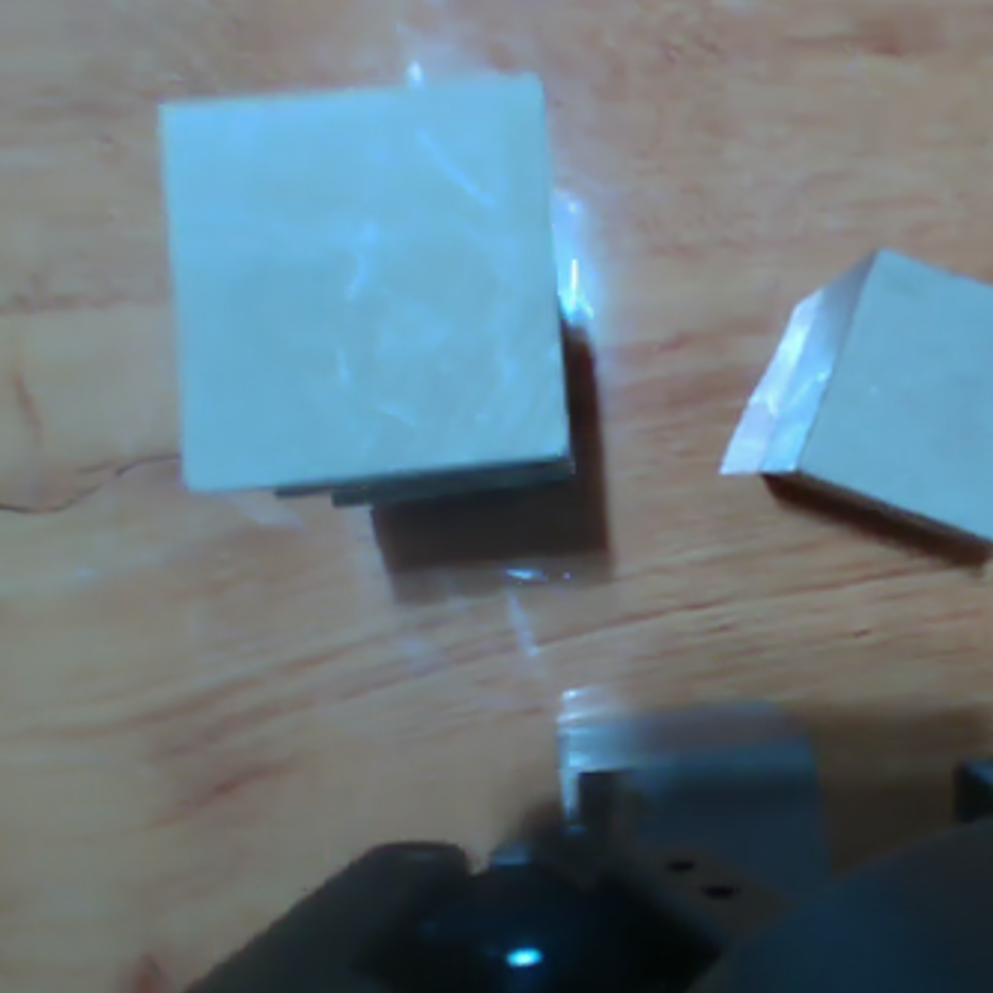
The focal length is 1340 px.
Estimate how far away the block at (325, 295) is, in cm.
20.0
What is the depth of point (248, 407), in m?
0.201
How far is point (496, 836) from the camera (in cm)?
37.8
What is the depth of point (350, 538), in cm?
37.9
